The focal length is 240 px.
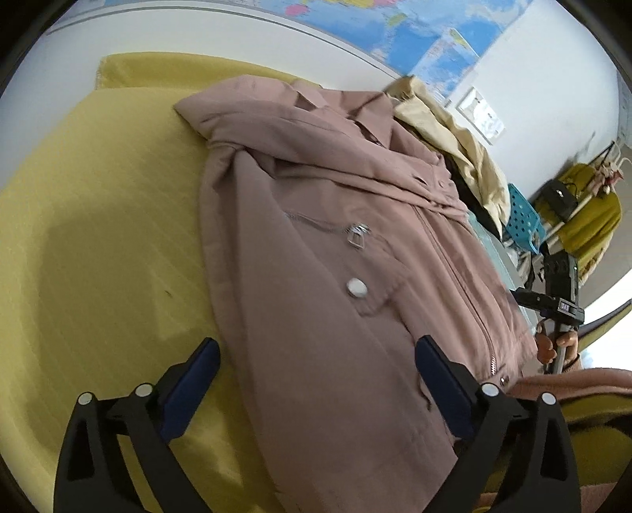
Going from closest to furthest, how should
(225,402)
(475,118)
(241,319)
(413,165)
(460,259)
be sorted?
1. (225,402)
2. (241,319)
3. (460,259)
4. (413,165)
5. (475,118)

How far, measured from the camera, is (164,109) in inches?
7.84

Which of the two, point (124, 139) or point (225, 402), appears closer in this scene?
point (225, 402)

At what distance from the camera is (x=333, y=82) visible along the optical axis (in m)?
0.377

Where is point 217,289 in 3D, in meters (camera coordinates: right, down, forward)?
(-0.054, 0.011, 0.126)

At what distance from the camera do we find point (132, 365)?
0.085 metres

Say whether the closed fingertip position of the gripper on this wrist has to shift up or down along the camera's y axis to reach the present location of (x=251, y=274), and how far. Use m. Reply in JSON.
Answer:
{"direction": "up", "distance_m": 0.033}

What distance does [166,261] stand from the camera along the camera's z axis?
0.118 metres

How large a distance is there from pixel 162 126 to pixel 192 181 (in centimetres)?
10.2

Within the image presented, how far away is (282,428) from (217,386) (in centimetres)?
3.8

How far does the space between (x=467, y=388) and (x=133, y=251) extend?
6.78 inches

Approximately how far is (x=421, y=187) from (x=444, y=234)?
0.218ft

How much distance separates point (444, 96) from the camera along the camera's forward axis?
16.61 inches

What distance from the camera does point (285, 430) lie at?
93 mm

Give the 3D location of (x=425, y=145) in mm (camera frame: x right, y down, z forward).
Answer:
(212, -243, 398)

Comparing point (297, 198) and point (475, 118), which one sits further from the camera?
point (475, 118)

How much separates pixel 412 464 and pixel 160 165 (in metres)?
0.260

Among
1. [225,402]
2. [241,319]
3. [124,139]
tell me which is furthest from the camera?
[124,139]

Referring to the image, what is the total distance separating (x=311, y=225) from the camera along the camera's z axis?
7.37 inches

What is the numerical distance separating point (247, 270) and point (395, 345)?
4.16 inches

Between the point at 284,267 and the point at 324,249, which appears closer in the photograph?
the point at 284,267

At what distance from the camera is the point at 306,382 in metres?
0.101

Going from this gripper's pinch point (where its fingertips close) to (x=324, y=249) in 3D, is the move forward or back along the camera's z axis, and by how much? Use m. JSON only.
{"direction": "forward", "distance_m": 0.049}

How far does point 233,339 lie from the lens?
118 millimetres

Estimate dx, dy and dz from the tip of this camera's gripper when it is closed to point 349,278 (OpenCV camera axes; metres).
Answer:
(0.024, -0.029, 0.044)

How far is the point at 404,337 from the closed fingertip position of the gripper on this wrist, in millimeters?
69

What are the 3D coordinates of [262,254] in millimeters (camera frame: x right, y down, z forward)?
(-29, -9, 128)
